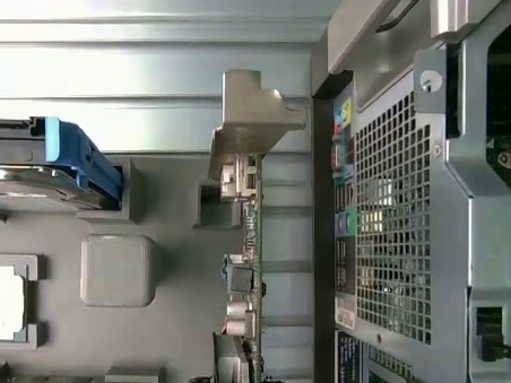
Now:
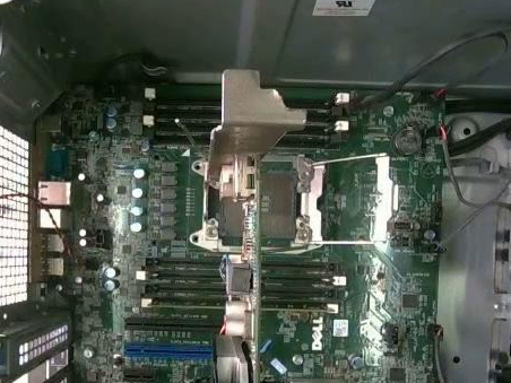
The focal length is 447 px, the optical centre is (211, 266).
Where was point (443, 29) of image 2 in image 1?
out of view
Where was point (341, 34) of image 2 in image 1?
out of view
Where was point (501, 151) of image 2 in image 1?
out of view
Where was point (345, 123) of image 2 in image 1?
out of view
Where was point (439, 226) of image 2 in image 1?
out of view
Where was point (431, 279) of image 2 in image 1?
out of view
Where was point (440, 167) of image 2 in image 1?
out of view
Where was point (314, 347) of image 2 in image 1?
out of view
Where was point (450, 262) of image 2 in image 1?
out of view
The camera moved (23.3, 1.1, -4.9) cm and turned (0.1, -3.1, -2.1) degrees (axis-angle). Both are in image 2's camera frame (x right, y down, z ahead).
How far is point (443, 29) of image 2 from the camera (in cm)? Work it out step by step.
Match in image 1: out of view, so can't triangulate
Depth by eye ≈ 25.0 cm
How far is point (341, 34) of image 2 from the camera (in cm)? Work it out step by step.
Match in image 1: out of view, so can't triangulate
Depth by eye ≈ 26.3 cm
